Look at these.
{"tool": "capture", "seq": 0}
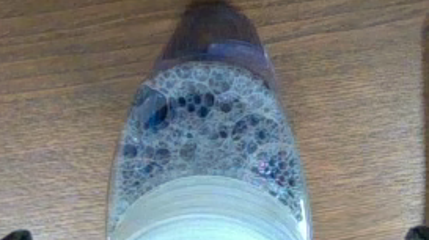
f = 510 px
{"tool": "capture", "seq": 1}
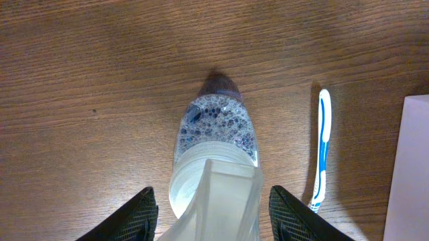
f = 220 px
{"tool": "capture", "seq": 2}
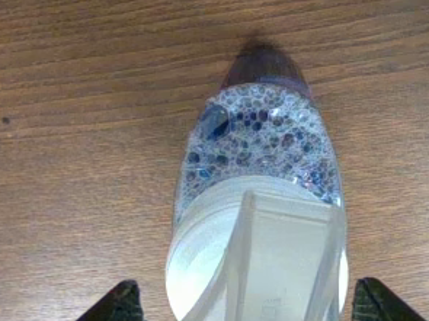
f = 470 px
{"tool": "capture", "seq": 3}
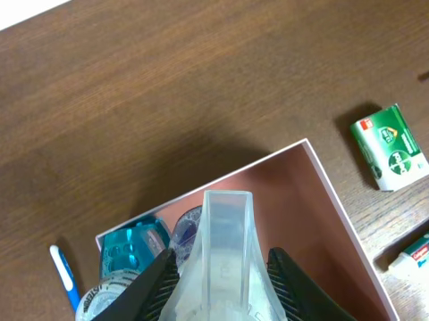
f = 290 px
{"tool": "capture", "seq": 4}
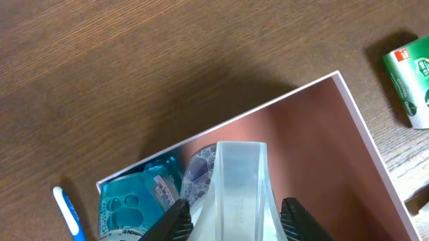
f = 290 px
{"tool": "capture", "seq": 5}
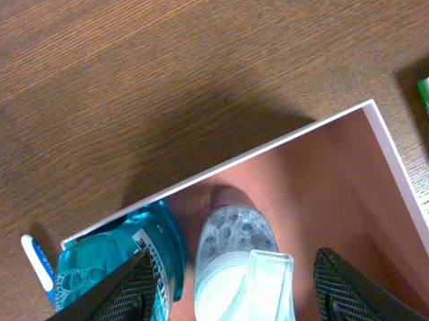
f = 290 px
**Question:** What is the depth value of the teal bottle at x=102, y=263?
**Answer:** Estimated at 12.7 centimetres.

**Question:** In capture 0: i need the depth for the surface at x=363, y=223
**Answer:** About 23.1 centimetres from the camera.

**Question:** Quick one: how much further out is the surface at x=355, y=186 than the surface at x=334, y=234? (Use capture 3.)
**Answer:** 5.5 centimetres, approximately.

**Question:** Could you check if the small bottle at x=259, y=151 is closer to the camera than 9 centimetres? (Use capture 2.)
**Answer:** No.

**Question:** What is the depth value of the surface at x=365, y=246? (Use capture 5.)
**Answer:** Roughly 24.8 centimetres from the viewpoint.

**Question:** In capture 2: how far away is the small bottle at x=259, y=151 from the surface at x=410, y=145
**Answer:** roughly 12.4 centimetres

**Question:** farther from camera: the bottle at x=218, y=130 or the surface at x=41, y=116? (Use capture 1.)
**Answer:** The surface at x=41, y=116 sits farther back.

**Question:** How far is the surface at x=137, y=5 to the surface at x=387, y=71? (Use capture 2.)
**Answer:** They're about 11.7 centimetres apart.

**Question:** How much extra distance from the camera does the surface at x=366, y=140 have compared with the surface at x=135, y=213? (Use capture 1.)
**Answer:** 14.1 centimetres farther.

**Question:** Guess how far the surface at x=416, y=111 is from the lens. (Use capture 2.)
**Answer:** 20.9 centimetres, roughly.

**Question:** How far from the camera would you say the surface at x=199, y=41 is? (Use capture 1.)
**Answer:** 19.5 centimetres from the camera.

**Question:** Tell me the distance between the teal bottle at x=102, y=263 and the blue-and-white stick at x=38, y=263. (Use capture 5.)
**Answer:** approx 15.8 centimetres

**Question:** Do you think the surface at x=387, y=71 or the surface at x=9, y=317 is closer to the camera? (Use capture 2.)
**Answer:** The surface at x=387, y=71 sits closer.

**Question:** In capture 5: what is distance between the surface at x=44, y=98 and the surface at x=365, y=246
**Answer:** approx 30.5 centimetres

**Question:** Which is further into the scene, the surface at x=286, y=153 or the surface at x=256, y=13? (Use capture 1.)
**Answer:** My answer is the surface at x=286, y=153.

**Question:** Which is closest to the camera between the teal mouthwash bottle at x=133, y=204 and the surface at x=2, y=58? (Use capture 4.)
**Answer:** It's the teal mouthwash bottle at x=133, y=204.

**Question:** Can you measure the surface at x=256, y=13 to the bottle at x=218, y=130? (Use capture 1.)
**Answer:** The distance is about 12.8 centimetres.

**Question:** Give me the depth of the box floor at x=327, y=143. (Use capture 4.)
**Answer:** 29.1 centimetres from the camera.

